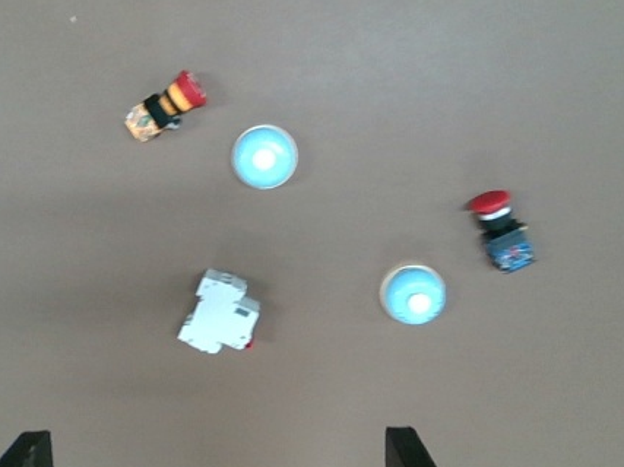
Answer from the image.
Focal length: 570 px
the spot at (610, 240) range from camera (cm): 60.6
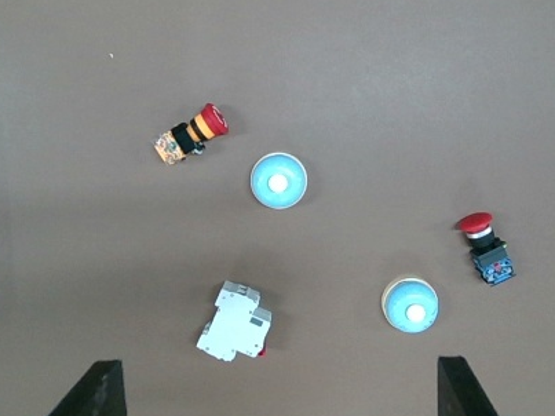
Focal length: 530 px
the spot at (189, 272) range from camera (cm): 62.9
